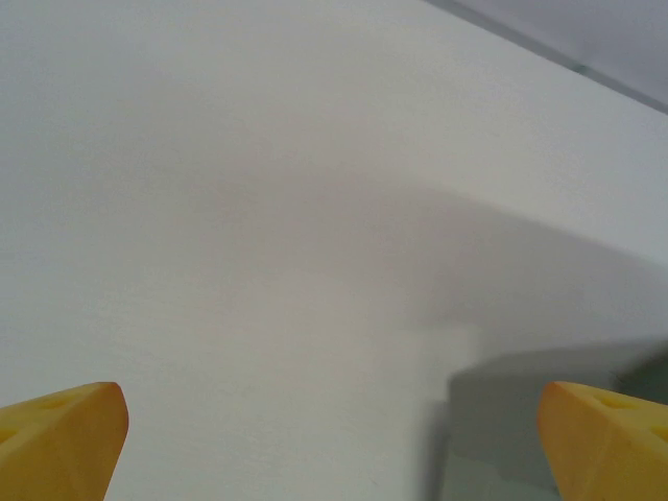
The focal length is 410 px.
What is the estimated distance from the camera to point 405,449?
0.783ft

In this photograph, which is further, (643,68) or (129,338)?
(643,68)

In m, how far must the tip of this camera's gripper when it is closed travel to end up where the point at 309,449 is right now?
0.150

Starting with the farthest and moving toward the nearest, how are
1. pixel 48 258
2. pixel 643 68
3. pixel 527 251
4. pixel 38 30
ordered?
1. pixel 643 68
2. pixel 527 251
3. pixel 38 30
4. pixel 48 258

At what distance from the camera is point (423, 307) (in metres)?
0.271

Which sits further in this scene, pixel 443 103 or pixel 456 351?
pixel 443 103

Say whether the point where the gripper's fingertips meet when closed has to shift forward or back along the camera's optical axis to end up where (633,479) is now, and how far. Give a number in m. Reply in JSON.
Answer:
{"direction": "back", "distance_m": 0.027}

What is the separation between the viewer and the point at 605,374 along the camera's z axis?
0.301m

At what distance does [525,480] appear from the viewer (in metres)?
0.256

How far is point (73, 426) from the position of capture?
0.076m

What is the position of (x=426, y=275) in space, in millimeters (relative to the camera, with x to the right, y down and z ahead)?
(66, 17, 279)

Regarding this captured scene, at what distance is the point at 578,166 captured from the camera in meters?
0.362

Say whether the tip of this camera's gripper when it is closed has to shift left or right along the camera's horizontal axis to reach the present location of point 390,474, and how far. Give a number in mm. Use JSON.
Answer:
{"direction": "right", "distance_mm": 33}

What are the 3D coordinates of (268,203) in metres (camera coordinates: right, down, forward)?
(-0.039, -0.030, 0.259)

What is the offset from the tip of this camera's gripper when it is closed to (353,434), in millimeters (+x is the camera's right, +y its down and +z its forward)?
(11, 70, 139)

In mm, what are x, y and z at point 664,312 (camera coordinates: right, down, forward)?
(280, 52, 339)

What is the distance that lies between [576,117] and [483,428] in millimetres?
301

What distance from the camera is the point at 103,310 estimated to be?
0.212 metres

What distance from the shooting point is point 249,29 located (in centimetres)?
29.7

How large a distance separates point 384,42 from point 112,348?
11.81 inches

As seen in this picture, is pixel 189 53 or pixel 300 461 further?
pixel 189 53

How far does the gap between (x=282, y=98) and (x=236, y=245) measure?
4.51 inches

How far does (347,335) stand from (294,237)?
0.069 meters

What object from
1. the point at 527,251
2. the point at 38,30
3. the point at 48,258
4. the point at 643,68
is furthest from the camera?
the point at 643,68

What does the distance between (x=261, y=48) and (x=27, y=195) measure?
7.08 inches

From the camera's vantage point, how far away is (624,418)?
2.85 inches
